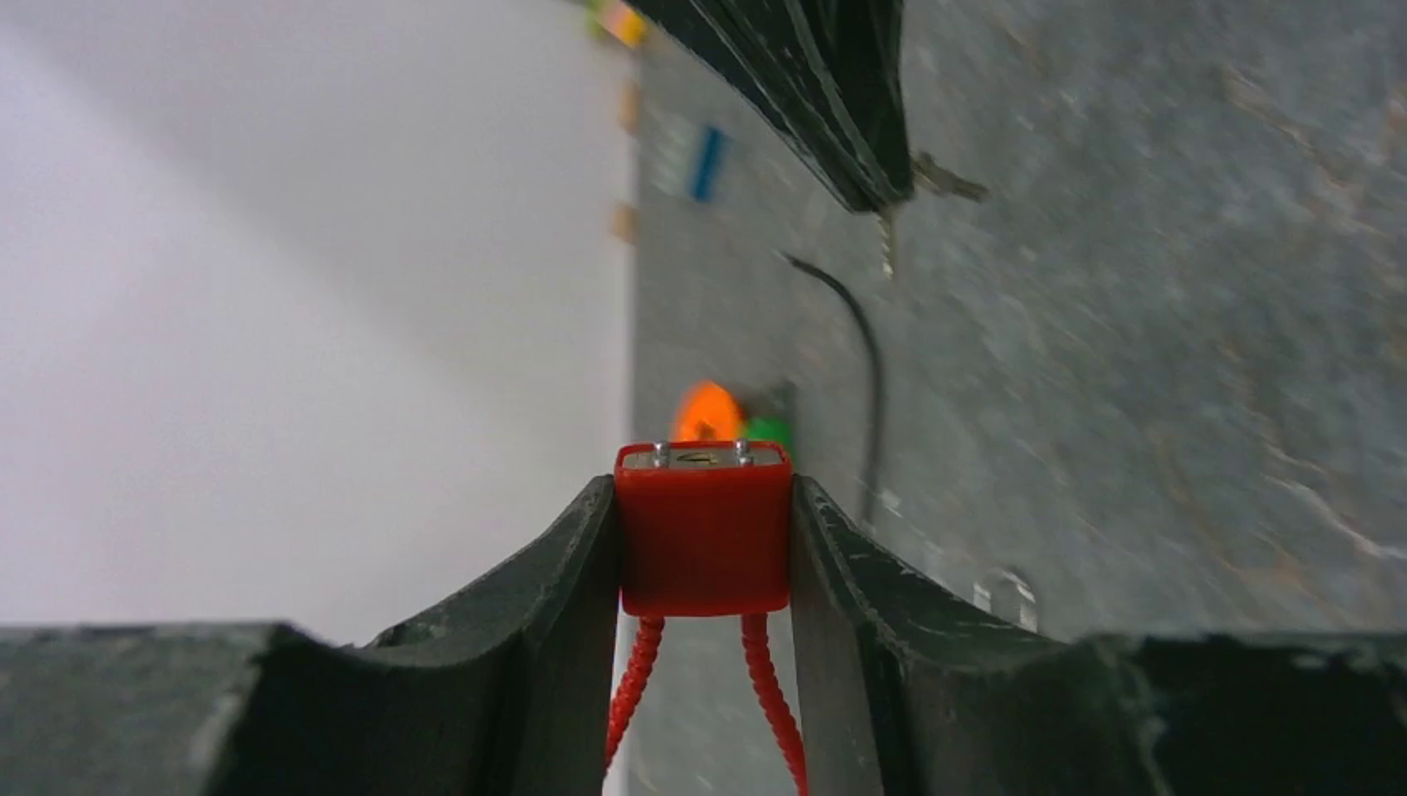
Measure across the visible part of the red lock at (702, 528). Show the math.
Real size ≈ 3.3 cm
Edges: (702, 441), (702, 616)
Size in the image = 616 - 441 = 175 px
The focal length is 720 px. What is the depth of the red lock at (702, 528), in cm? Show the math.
Depth = focal length × real size / size in the image = 720 × 3.3 / 175 = 13.6 cm
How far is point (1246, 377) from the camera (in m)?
0.279
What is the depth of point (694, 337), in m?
0.655
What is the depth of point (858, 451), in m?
0.460
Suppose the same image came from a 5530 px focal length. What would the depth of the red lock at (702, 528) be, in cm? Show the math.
Depth = focal length × real size / size in the image = 5530 × 3.3 / 175 = 104.3 cm
